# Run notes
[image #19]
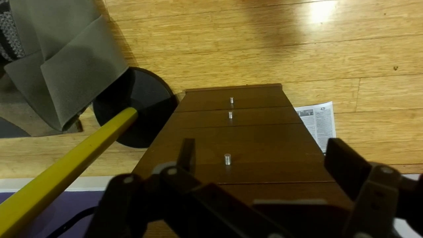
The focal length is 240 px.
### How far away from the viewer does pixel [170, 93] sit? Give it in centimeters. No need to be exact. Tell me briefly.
Roughly 97 centimeters.

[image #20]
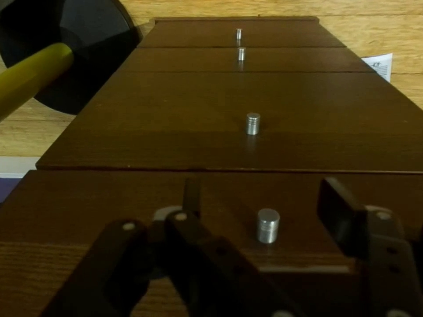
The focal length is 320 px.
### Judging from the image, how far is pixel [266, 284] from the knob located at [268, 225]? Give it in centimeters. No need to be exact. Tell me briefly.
The distance is about 11 centimeters.

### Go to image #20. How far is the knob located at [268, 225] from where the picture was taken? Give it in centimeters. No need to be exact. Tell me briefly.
About 18 centimeters from the camera.

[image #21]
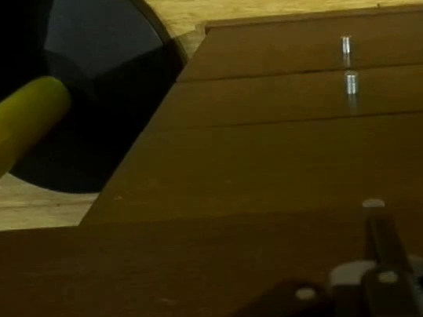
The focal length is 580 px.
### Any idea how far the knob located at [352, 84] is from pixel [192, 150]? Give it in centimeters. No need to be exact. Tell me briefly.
Looks like 17 centimeters.

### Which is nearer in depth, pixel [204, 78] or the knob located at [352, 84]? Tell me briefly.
The knob located at [352, 84] is closer.

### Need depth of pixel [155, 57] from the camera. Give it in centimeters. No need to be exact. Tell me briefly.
I'd say 83 centimeters.

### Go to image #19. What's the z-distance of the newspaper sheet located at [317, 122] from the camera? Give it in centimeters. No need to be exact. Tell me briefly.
It's about 97 centimeters away.

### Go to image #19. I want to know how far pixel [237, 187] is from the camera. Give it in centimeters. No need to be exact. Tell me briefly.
Depth: 38 centimeters.

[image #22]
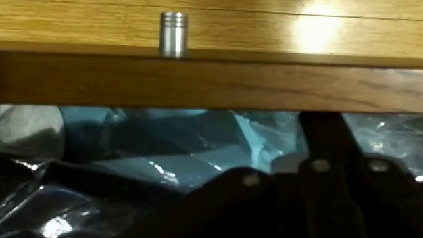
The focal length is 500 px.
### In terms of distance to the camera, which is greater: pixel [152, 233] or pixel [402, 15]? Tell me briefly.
Pixel [402, 15] is the more distant one.

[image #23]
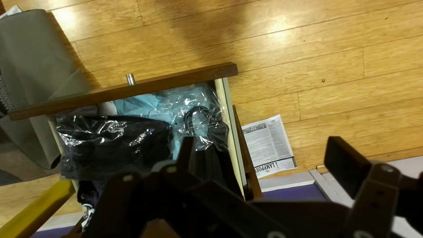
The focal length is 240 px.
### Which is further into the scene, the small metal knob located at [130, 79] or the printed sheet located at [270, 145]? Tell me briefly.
The printed sheet is farther.

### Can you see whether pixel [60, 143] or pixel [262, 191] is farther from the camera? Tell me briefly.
The more distant is pixel [262, 191].

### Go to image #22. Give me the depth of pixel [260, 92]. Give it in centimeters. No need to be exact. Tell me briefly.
Around 15 centimeters.

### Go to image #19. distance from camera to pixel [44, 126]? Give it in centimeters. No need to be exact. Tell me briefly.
It's 108 centimeters away.

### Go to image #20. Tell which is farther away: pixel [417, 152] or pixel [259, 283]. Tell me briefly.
Pixel [417, 152] is farther.

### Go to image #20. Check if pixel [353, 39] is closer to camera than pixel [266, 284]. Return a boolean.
False

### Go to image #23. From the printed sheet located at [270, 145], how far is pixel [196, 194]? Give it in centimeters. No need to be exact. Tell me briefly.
About 111 centimeters.

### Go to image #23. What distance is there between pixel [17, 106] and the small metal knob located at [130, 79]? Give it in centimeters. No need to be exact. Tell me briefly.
About 94 centimeters.

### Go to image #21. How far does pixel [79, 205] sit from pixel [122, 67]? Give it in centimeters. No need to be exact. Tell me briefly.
About 29 centimeters apart.

